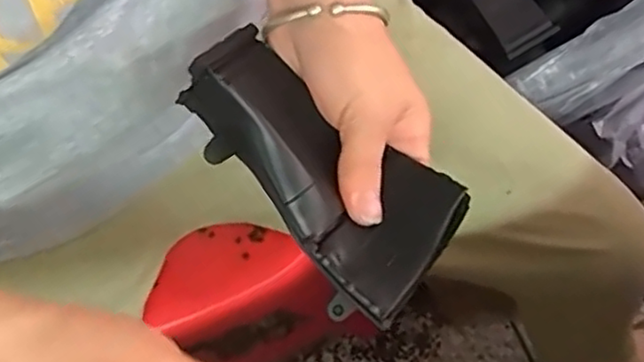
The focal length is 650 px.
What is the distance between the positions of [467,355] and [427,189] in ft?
2.08

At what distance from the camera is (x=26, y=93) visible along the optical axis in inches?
11.45

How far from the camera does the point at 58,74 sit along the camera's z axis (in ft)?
0.95

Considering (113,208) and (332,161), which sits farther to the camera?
(113,208)

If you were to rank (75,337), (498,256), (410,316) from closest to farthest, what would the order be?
(75,337), (498,256), (410,316)

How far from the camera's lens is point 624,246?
46.1cm

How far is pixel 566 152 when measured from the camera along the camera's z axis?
47.5cm

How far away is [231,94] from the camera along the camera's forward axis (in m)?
0.28

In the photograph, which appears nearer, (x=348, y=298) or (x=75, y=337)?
(x=75, y=337)

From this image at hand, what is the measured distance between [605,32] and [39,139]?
410 millimetres

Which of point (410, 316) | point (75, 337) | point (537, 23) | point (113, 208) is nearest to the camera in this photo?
point (75, 337)

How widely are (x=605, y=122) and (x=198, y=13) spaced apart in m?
0.42

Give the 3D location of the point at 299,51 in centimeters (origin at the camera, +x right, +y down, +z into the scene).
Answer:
(-1.1, -6.1, 30.5)

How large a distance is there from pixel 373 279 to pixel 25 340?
146 millimetres

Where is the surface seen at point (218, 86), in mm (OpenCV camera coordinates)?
(-45, -41, 280)

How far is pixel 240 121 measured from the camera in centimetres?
28.8

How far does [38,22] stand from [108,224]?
15.6 cm

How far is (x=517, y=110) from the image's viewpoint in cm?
47.4

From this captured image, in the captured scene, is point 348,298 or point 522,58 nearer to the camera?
point 348,298

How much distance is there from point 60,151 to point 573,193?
34.1 cm

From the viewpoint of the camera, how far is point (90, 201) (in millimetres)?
389

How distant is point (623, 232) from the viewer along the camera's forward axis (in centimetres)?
46.5

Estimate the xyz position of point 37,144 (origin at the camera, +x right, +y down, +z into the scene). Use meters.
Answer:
(-0.140, -0.018, 0.318)
